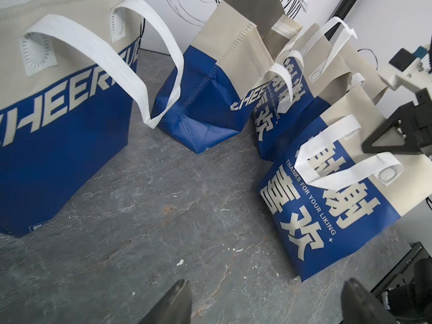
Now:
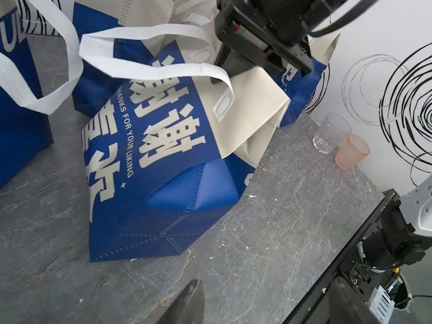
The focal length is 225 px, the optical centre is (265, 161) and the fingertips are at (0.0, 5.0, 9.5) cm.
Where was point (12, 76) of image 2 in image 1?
[144, 99]
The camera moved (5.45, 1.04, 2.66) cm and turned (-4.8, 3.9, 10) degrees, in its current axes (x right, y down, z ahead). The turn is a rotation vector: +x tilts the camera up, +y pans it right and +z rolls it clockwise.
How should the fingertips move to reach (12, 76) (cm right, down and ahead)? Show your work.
Match in image 1: (144, 99)
Lens distortion: small
Without the rotation = (144, 99) rotated by (4.8, -3.9, -10) degrees = (109, 100)
Disparity in x = 109 - 12 = 97 px
Pixels from centre = 109 - 265 = -156 px
Depth = (focal length × move right - pixels from centre × move ahead) / disparity = (225 × 5.45 - (-156) × 2.66) / 97 = (1226.25 - (-414.96)) / 97 = 1641.21 / 97 = 16.9 cm
Right of the camera ≈ -19.0 cm
Down from the camera ≈ -6.0 cm
From the fingertips = (right, down, depth) - fingertips = (-19.0, -6.0, 16.9) - (0.0, 5.0, 9.5) = (-19.0, -11.0, 7.4) cm
Would the fingertips close on that exact spot? no
